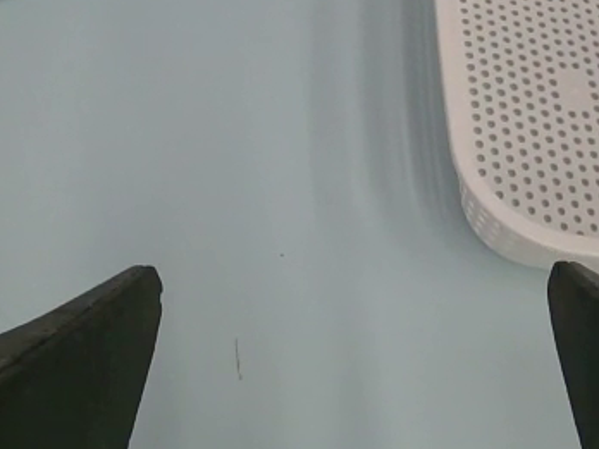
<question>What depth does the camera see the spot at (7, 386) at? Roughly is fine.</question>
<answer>Maybe 9 cm.</answer>
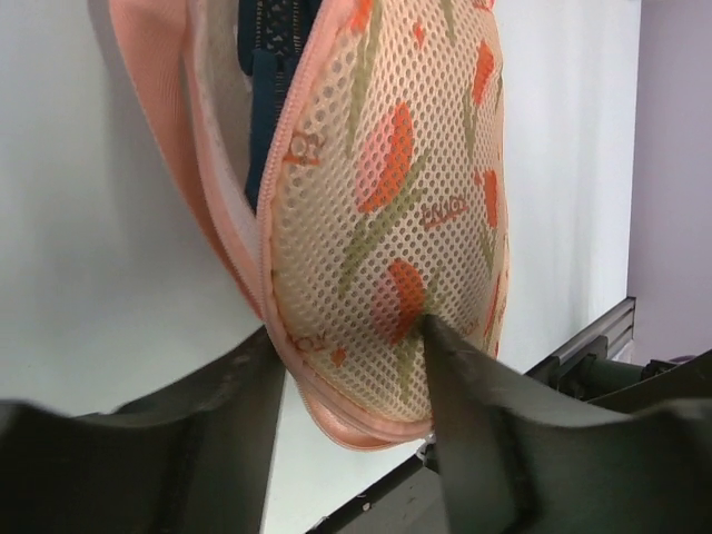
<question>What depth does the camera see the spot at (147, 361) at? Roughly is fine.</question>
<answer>Maybe 13 cm.</answer>
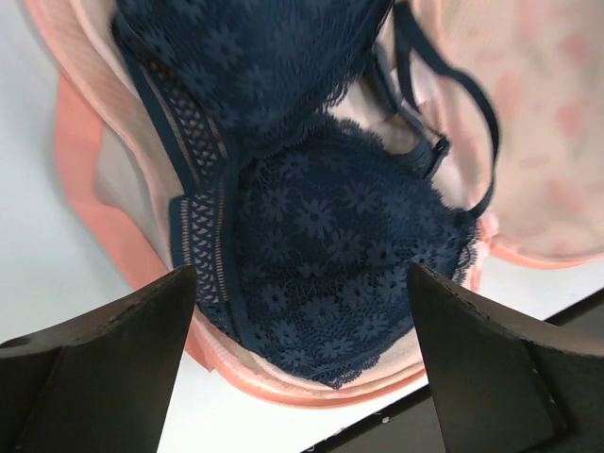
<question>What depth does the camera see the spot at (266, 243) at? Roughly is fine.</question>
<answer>Maybe 19 cm.</answer>
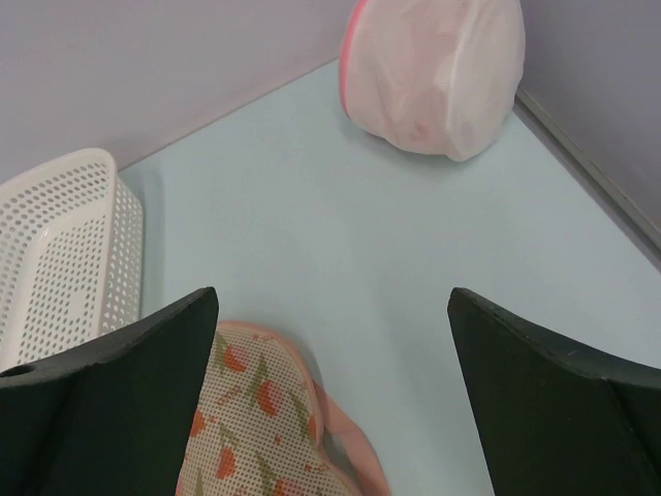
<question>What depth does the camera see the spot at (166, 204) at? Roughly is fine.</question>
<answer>Maybe 57 cm.</answer>
